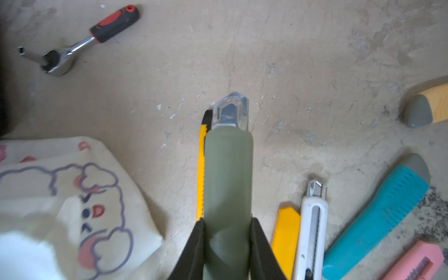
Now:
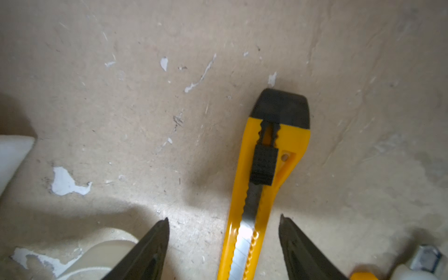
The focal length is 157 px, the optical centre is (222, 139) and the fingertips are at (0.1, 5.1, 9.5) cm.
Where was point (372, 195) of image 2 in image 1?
[278, 157]
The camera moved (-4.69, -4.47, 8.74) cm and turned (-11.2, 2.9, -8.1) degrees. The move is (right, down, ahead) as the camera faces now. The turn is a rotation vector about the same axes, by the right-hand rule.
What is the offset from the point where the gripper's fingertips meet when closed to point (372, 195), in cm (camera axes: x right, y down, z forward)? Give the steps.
Match in image 1: (278, 157)
Lens distortion: small
Corrected for the turn = (278, 157) rotated by (11.2, -2.9, 8.1) degrees = (268, 133)
Disparity in x = 268 - 372 = -104 px
Pixels from centre = 268 - 222 = 46 px
Depth = (focal length * move right - pixels from centre * move ahead) / disparity = (157 * (-4.69) - 46 * 8.74) / (-104) = (-736.33 - 402.04) / (-104) = -1138.37 / (-104) = 10.9 cm
Right of the camera ~ 10.4 cm
Down from the camera ~ 3.6 cm
Offset = (right, down, depth) - fingertips = (10.4, 3.6, 10.9) - (0.1, 5.1, 9.5) = (10.3, -1.5, 1.4) cm
Would closing now pinch that exact spot? no
